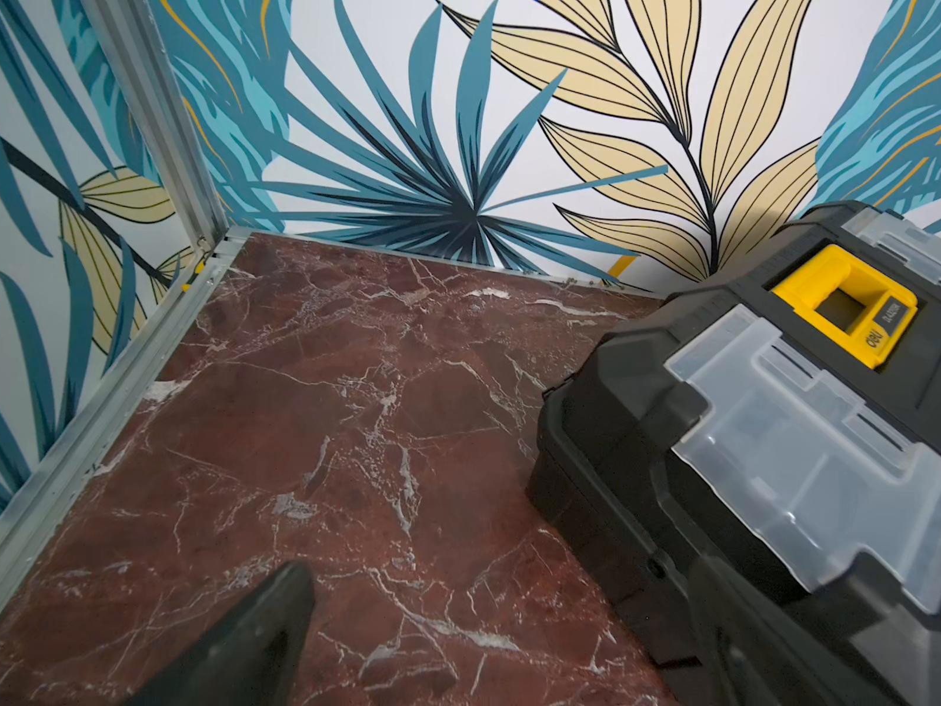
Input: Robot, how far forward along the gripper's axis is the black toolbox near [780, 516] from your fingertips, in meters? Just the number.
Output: 0.053
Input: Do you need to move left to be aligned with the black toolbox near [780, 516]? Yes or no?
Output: no
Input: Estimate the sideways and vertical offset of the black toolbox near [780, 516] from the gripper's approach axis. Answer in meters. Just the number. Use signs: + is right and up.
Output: 0.115, -0.041
